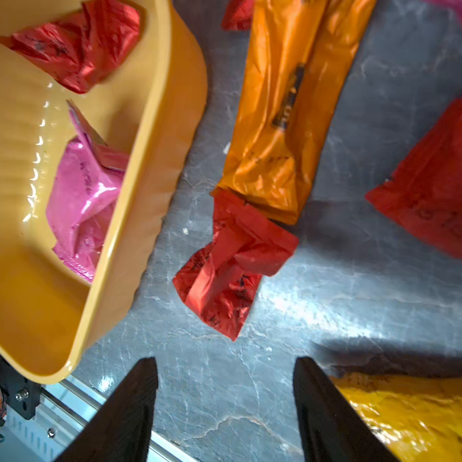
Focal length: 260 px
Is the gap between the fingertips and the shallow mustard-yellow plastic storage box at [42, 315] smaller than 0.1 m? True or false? false
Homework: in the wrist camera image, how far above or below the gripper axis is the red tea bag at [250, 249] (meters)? up: 0.019 m
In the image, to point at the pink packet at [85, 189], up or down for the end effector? up
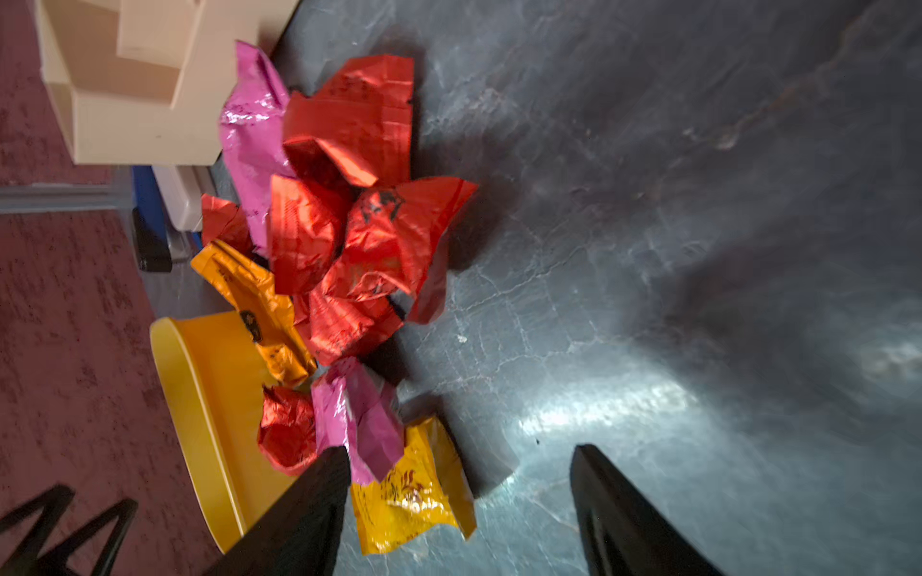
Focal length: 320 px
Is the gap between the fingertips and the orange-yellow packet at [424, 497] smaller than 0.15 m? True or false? true
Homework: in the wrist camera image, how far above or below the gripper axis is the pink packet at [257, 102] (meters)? up: 0.093 m
